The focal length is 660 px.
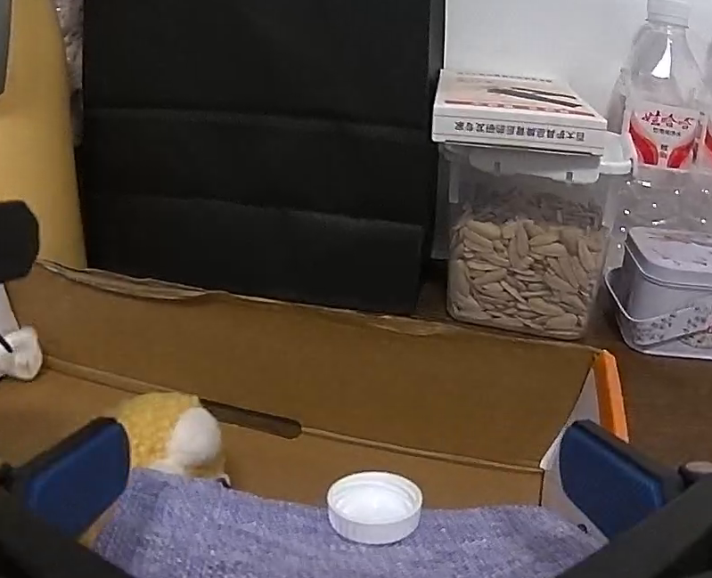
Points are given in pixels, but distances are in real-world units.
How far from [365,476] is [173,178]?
308 millimetres

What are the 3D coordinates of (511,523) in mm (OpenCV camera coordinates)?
(49, 74, 196)

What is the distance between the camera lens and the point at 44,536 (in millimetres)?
69

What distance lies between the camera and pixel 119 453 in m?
0.120

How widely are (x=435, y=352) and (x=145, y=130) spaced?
279 millimetres

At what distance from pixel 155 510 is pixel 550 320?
299 millimetres

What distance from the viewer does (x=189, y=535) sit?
0.169m

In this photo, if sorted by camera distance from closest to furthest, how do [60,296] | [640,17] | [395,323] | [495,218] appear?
[395,323] → [60,296] → [495,218] → [640,17]

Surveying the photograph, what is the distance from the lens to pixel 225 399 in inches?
13.05

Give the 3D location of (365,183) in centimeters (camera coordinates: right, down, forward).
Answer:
(0.6, -6.7, 42.1)

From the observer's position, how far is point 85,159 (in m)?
0.460

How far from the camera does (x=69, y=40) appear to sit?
434mm

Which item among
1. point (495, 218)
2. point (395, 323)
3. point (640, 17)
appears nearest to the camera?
point (395, 323)

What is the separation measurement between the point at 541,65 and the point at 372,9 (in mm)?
167

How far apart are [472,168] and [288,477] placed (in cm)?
20.9

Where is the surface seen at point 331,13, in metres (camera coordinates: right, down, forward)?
(-0.015, -0.170, 0.385)

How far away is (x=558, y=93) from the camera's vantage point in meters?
0.412

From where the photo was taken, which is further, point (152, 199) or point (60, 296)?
point (152, 199)

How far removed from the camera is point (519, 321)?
420 millimetres

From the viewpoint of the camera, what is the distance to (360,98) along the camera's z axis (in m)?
0.400

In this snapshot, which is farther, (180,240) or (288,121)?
(180,240)

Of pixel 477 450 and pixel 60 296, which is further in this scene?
pixel 60 296

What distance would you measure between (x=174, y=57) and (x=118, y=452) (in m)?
0.367
